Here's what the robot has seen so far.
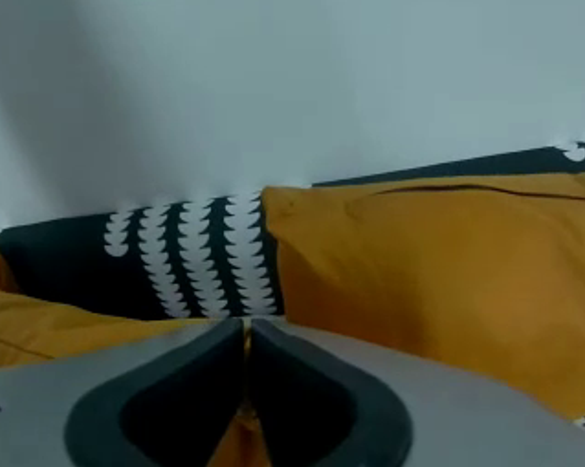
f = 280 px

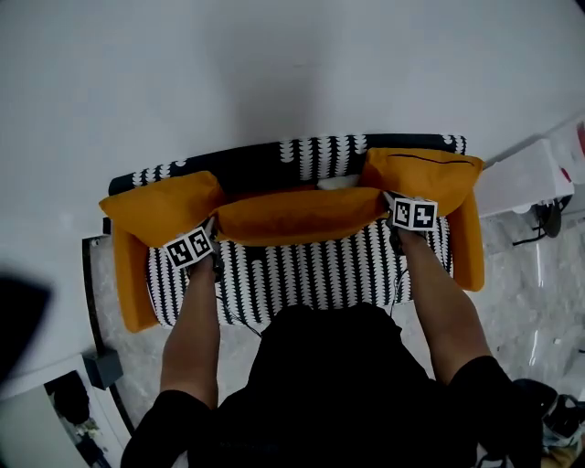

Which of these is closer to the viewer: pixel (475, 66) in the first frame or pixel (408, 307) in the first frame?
Pixel (408, 307) in the first frame
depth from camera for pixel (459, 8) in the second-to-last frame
8.0 inches
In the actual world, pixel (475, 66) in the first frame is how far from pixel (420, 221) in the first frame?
8.0 inches
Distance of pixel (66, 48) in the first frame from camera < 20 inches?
Yep
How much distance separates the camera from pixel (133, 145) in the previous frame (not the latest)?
11.9 inches
